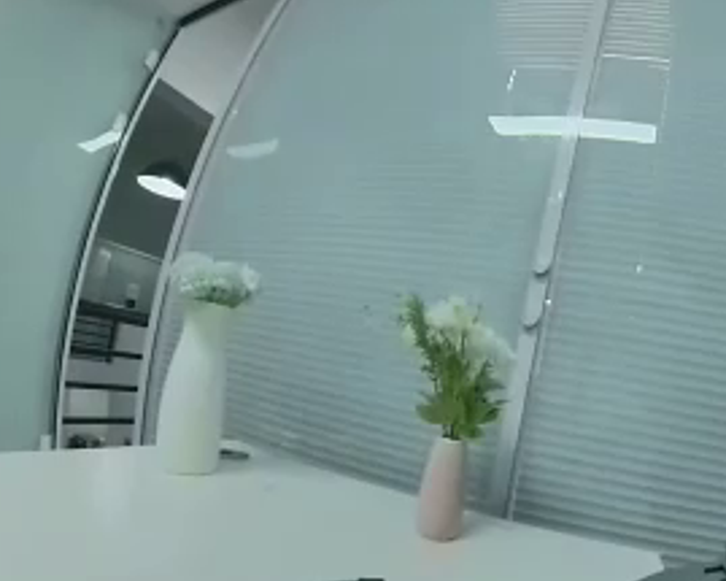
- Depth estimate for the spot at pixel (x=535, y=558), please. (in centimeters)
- ~38.8 centimeters.
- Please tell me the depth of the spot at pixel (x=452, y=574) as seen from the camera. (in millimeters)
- ~356 millimeters.
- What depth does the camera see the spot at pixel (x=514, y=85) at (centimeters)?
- ~85.1 centimeters.
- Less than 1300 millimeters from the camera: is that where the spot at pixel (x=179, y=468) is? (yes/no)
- Yes.
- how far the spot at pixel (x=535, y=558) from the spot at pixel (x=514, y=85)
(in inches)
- ~35.9 inches.
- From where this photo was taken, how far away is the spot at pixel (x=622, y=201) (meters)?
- ~0.641 meters.
